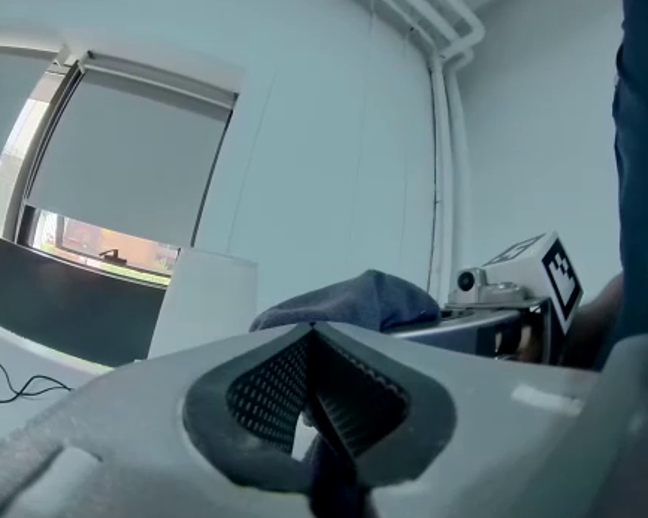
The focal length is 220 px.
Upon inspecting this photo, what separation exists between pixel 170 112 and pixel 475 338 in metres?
1.054

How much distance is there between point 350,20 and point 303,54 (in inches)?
22.07

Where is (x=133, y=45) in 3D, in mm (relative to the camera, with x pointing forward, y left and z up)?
(423, 702, 732)

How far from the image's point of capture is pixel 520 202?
100.2 centimetres

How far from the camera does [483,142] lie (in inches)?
46.25

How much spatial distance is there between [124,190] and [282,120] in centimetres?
63.5

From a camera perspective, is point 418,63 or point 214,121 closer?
point 214,121

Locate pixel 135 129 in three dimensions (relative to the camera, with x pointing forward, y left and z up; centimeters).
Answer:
(59.4, 71.5, 45.3)

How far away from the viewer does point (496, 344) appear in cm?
12.5

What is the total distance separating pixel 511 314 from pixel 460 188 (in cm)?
137.9

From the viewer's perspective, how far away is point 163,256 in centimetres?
88.4

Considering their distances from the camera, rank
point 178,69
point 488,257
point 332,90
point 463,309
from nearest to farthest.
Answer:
point 463,309 < point 178,69 < point 332,90 < point 488,257

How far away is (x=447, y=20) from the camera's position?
3.252 ft

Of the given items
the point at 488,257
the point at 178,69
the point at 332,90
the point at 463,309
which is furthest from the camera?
the point at 488,257

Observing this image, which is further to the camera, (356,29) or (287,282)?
(356,29)

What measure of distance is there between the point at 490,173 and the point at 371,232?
94.6 centimetres

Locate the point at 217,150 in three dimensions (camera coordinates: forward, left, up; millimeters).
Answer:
(751, 418, 411)

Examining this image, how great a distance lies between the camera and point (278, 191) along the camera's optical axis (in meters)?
0.717

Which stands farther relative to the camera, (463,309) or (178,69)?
(178,69)

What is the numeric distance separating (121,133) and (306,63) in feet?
2.671

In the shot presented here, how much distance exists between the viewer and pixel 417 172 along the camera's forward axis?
108.7 centimetres

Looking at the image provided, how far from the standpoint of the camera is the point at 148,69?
544 millimetres

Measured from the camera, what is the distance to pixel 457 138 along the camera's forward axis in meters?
1.240
